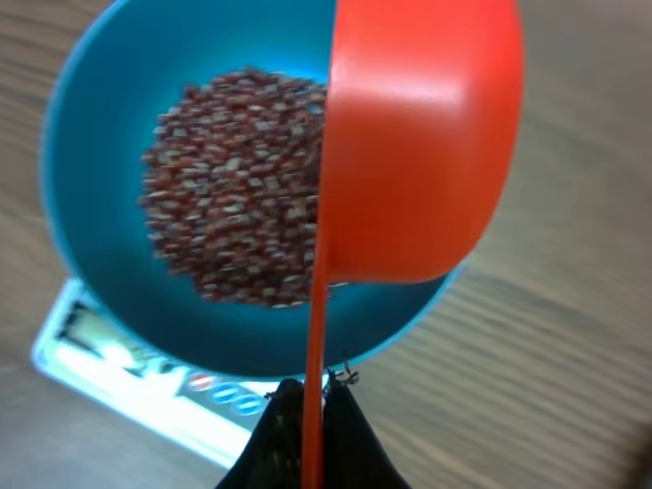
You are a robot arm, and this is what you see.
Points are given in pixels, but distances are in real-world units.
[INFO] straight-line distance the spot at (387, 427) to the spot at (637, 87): 0.272 m
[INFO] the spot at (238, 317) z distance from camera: 0.204 m
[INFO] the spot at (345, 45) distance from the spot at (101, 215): 0.139 m
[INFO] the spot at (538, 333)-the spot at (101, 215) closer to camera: The spot at (101, 215)
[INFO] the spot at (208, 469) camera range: 0.255 m
